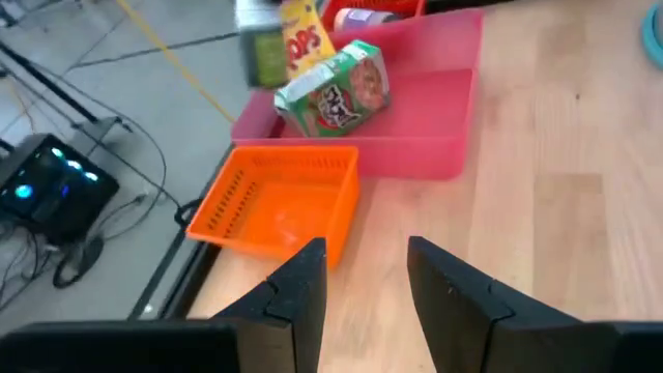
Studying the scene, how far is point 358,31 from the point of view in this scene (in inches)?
16.49

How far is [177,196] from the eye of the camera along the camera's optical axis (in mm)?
1852

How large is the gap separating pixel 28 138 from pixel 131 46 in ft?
7.423

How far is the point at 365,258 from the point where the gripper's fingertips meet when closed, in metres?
0.200

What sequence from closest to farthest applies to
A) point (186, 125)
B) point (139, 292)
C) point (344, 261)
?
point (344, 261)
point (139, 292)
point (186, 125)

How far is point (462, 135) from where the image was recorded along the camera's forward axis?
27.5 cm

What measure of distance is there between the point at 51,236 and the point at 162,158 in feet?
2.416

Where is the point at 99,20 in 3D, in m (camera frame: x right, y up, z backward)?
(-3.298, 2.389, -4.667)

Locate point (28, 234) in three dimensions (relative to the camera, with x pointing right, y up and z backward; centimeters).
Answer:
(-197.2, -28.9, -214.0)

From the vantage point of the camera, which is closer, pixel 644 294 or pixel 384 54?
pixel 644 294

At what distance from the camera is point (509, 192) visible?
0.954ft

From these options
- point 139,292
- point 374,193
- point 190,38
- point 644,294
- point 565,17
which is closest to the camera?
point 644,294

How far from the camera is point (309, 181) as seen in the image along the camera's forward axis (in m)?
0.370

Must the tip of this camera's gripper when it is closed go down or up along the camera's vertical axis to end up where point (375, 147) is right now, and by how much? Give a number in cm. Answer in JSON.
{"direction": "up", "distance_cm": 5.8}

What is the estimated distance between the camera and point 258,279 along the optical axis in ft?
1.091

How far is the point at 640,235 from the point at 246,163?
0.352 m

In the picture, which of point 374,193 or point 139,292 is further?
point 139,292

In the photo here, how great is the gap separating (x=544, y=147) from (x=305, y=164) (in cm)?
22.7

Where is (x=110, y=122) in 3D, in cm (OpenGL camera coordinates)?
(-166.5, 49.9, -247.1)

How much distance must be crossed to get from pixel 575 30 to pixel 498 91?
0.383ft

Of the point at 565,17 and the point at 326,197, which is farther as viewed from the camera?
the point at 565,17

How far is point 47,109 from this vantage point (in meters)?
2.879

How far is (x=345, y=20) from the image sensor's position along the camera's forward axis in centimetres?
47.7

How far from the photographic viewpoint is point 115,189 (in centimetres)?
215.4

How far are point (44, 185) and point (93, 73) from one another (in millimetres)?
2353

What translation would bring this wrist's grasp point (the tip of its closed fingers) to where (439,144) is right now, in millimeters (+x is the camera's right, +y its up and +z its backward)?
(79, 58, -175)

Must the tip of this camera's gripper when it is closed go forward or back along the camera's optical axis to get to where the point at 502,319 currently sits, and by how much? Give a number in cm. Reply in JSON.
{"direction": "back", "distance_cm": 5.1}
